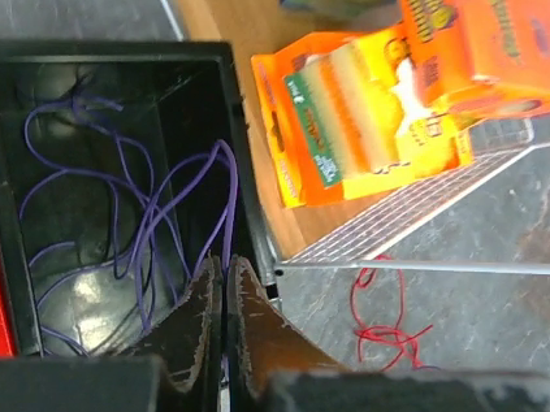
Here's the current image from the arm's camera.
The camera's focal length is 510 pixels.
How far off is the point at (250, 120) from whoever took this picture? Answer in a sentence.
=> I'd estimate 32.5cm.
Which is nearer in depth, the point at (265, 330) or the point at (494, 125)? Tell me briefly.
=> Closer: the point at (265, 330)
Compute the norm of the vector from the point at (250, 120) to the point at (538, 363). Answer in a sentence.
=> That's roughly 38.9cm.
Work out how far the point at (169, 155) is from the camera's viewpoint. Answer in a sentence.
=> I'd say 29.6cm.
